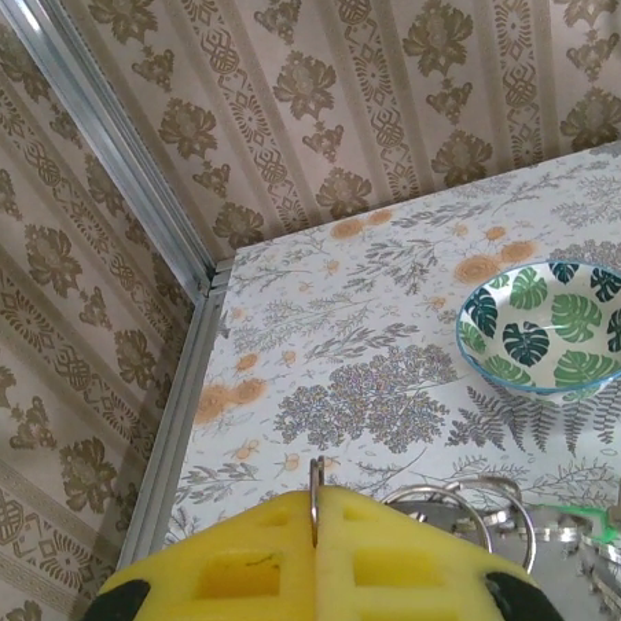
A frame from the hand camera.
how far ahead of the gripper tips is the green-white patterned bowl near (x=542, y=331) along its axis
Answer: 29.5 centimetres
Camera view: the green-white patterned bowl left or right of the gripper?
Answer: right
